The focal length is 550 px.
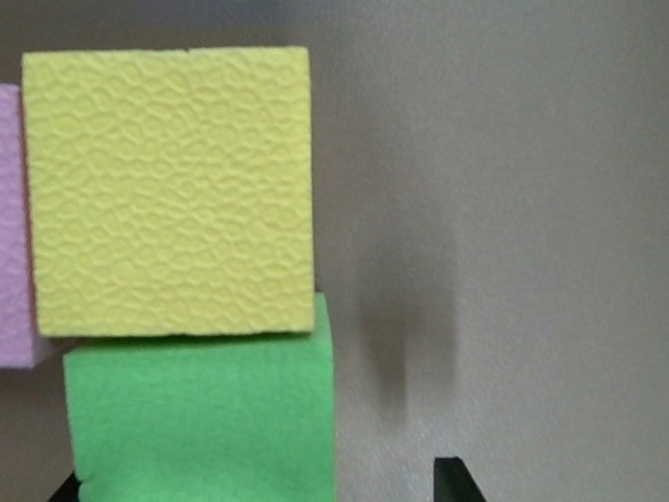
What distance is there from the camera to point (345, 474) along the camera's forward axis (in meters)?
0.18

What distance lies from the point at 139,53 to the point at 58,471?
145 mm

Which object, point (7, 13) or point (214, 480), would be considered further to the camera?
point (7, 13)

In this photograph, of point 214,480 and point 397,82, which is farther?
point 397,82

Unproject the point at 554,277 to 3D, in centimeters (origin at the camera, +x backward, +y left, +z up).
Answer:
(-18.1, -7.2, -0.9)

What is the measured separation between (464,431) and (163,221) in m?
0.12

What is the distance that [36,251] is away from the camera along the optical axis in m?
0.11

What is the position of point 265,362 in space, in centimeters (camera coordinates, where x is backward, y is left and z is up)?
(-11.7, 1.5, -2.4)

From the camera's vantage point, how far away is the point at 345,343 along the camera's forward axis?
0.591 ft

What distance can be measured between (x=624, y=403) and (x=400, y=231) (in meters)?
0.10

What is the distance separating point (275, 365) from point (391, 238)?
0.07m

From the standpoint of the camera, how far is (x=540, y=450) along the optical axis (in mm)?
185

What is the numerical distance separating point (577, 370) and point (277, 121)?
0.13 meters

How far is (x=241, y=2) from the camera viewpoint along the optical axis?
0.17 metres

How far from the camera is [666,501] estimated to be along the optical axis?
0.614 feet

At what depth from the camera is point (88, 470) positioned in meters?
0.12

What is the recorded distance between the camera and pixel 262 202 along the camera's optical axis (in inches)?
4.47

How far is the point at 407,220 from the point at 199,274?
0.277ft

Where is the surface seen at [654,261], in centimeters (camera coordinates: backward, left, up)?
(-18.2, -10.4, -0.4)

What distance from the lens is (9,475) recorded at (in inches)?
7.04

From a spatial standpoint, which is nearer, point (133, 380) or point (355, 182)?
point (133, 380)
